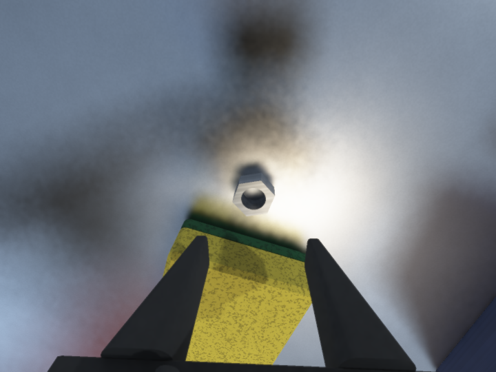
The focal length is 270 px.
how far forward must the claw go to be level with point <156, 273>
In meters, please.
Approx. 0.03 m.
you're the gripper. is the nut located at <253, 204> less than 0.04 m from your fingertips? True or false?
true
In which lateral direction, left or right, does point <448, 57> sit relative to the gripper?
It's right for point <448, 57>.
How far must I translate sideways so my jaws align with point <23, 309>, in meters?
Looks like 0.15 m left.
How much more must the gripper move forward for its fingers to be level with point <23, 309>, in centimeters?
Point <23, 309>: 3 cm.
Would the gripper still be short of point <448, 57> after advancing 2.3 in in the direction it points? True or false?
false
